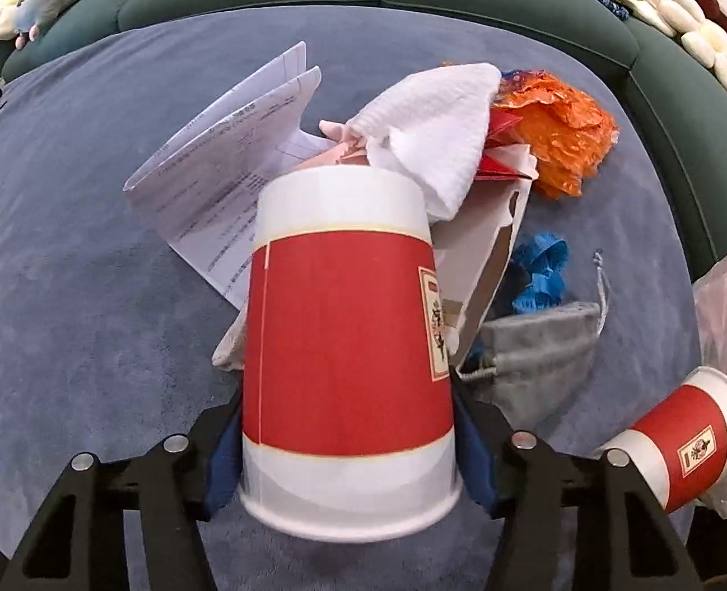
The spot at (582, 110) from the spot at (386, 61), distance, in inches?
6.4
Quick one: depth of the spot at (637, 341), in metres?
0.162
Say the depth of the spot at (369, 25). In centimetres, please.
26.9
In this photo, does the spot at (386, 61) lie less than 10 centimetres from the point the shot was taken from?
No.
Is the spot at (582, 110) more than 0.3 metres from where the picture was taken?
No.
